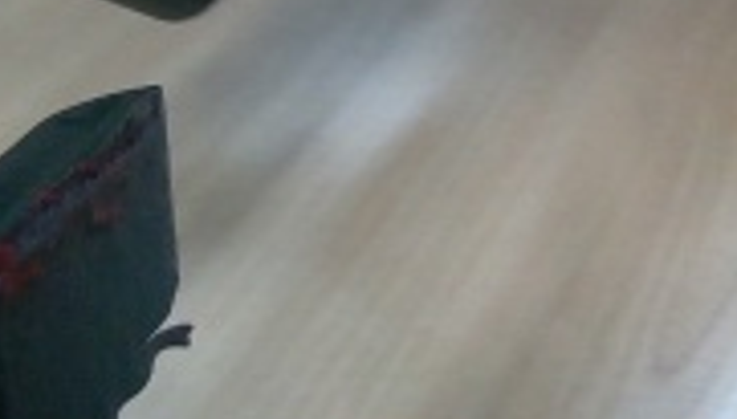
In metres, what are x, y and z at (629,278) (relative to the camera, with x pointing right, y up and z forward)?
(0.061, -0.016, 0.205)

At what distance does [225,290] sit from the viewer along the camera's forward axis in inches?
8.14

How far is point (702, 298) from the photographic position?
202 millimetres

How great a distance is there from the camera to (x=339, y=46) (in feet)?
0.786

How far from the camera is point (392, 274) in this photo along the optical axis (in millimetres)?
207

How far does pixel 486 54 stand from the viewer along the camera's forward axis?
23.7 centimetres

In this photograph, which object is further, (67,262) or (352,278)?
(352,278)

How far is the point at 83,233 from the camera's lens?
0.079m

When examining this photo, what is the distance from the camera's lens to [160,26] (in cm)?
24.4

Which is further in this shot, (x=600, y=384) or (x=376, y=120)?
(x=376, y=120)

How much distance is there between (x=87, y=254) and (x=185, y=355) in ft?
0.407

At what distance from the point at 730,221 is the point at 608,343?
0.046m

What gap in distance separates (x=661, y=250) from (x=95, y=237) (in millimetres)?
159

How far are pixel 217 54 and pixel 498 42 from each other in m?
0.077

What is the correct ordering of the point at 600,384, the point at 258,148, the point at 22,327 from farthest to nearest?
1. the point at 258,148
2. the point at 600,384
3. the point at 22,327

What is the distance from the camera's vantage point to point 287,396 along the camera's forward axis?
0.639 feet

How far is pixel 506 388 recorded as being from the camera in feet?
0.637

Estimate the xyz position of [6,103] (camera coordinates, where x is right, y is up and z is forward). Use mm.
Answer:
(-93, 28, 233)

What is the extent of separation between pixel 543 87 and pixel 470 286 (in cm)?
6.1

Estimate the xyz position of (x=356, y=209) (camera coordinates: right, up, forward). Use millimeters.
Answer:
(-3, 0, 215)

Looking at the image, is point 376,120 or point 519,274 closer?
point 519,274

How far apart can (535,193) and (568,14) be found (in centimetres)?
6.0

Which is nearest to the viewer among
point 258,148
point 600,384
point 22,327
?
point 22,327
